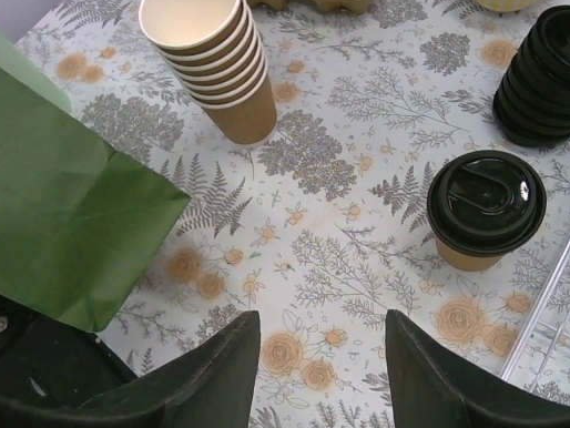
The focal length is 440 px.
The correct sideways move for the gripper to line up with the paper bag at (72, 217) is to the left.
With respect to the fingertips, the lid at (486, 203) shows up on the right side of the frame.
